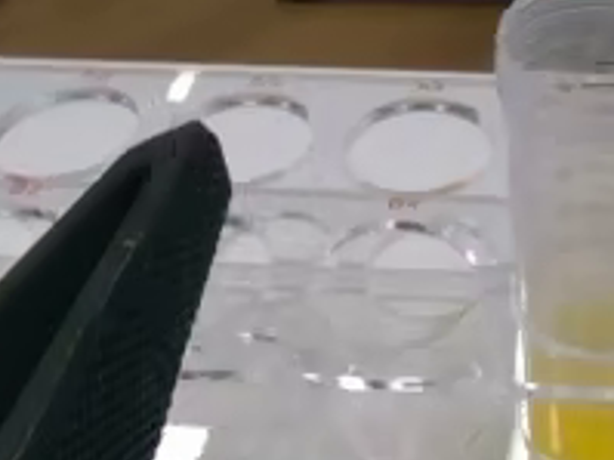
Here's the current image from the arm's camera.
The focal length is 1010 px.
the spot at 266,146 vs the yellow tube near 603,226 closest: yellow tube near 603,226
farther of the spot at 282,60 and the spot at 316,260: spot at 282,60
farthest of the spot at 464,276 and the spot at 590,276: spot at 464,276
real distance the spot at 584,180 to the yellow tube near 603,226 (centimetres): 0.9
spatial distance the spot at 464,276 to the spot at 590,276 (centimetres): 4.5
